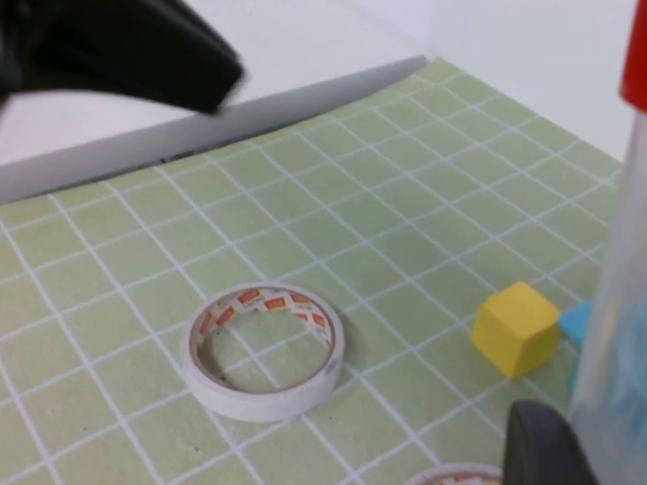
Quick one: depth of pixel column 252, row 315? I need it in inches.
17.1 in from the camera.
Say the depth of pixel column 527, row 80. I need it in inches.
24.3 in.
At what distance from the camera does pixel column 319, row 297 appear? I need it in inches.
I'd estimate 16.8 in.
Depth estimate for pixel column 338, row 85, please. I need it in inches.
Its depth is about 25.4 in.
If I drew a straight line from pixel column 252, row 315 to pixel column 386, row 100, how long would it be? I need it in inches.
Roughly 11.1 in.
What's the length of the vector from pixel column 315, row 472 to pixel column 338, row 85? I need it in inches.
Estimated: 15.1 in.
